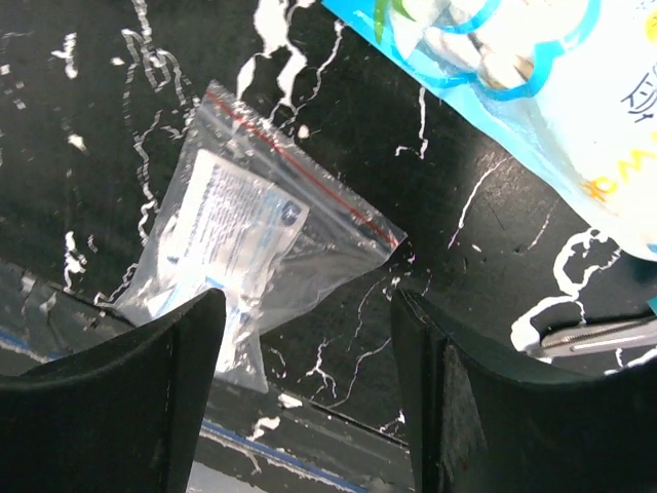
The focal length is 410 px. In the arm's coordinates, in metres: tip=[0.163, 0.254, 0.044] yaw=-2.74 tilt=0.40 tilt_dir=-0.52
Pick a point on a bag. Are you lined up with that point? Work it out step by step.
Bag: pixel (257, 225)
Going straight down, the gripper lands at: (322, 261)
Offset right in the image ~ -0.026 m
Offset up in the image ~ 0.014 m
Image right, in the arm's axes = (cos(yaw), sin(yaw)) = (cos(-2.74), sin(-2.74)) = (-0.920, -0.391)
Image up, in the arm's axes = (-sin(yaw), cos(yaw)) = (0.391, -0.920)
Move = offset right * image right + offset up * image up = -0.026 * (-0.920, -0.391) + 0.014 * (0.391, -0.920) = (0.029, -0.003) m
Target = tip + move = (0.163, 0.254) + (0.029, -0.003) = (0.192, 0.251) m
Length of the move = sqrt(0.029**2 + (-0.003)**2) = 0.029 m
Lined up (within 0.02 m)? 0.029 >= 0.02, so no
